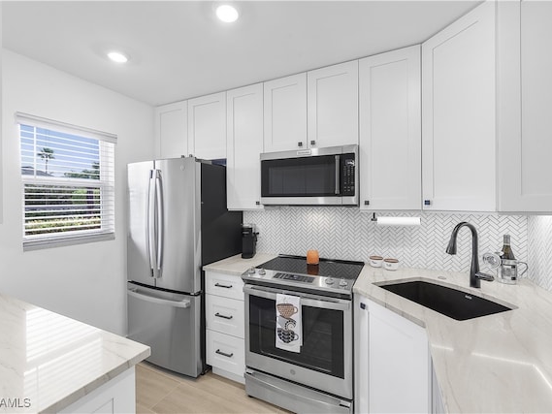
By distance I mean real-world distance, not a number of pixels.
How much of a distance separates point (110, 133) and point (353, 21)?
2263 mm

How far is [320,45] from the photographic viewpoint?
1808 mm

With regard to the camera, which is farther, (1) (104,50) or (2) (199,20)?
(1) (104,50)

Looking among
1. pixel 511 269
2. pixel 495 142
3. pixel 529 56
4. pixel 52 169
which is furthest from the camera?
pixel 52 169

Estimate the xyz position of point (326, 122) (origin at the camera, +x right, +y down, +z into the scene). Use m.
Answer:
(0.39, -0.66, 2.07)

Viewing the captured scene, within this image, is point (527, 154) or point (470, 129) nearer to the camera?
point (527, 154)

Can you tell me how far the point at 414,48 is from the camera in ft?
5.87

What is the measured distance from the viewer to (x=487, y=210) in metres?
1.38

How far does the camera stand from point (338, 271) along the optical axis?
199 centimetres

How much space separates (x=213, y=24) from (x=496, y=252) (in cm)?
232

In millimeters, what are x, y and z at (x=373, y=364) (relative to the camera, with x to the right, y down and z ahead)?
(573, 923, 1549)

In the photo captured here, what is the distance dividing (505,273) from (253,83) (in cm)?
233

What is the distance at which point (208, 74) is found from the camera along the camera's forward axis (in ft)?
7.15

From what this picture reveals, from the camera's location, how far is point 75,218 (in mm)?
2273

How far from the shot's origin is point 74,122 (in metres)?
2.20

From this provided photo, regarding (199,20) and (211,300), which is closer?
(199,20)

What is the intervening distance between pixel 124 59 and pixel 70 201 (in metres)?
1.26

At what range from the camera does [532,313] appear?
1.22 m

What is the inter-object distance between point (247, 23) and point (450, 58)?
1.23 meters

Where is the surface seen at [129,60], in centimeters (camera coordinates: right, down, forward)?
(-110, -109, 195)

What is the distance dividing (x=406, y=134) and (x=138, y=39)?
1888 mm

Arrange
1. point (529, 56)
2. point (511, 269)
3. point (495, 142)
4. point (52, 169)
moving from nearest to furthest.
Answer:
point (529, 56)
point (495, 142)
point (511, 269)
point (52, 169)

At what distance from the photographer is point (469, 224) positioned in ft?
5.10
